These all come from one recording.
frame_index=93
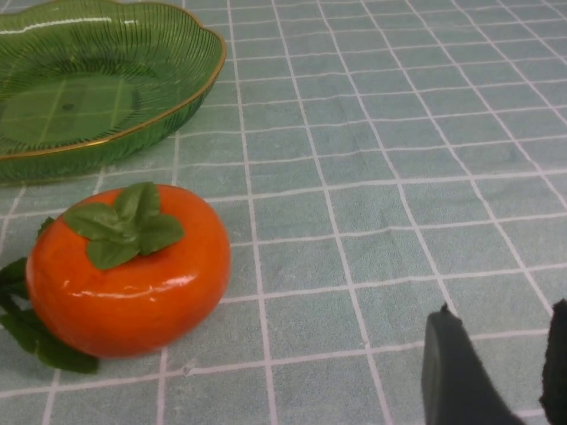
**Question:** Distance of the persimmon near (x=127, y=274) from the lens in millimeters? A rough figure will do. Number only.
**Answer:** 211

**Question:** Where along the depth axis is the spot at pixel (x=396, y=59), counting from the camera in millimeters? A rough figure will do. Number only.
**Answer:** 441

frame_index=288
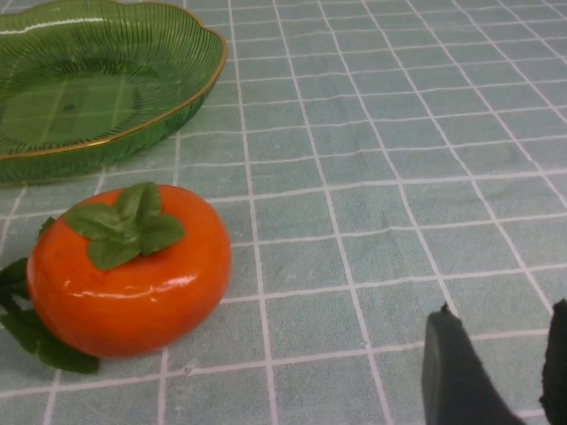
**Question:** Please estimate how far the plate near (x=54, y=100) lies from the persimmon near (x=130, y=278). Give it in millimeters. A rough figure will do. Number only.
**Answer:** 258

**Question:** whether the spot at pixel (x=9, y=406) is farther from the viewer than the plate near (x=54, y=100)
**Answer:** No

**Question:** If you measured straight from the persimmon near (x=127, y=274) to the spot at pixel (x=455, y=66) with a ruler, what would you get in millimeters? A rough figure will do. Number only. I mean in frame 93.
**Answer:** 328

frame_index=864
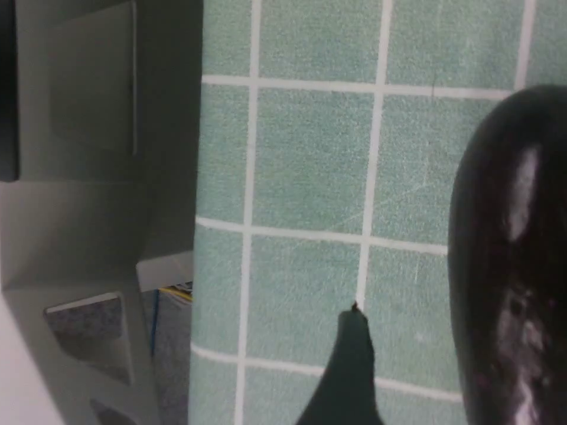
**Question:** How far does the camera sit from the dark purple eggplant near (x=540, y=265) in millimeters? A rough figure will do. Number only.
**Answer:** 120

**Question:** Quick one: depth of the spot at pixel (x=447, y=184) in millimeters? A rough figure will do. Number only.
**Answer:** 165

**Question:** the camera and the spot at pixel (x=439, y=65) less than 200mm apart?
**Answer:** Yes

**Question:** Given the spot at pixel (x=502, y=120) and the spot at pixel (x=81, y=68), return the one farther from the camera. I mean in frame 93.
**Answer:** spot at pixel (x=81, y=68)

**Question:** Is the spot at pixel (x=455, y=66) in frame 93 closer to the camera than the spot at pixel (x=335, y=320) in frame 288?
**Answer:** No

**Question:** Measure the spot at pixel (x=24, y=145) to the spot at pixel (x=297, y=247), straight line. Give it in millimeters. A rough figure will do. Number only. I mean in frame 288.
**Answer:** 210

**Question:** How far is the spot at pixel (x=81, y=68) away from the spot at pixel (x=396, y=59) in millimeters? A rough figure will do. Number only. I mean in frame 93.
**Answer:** 257

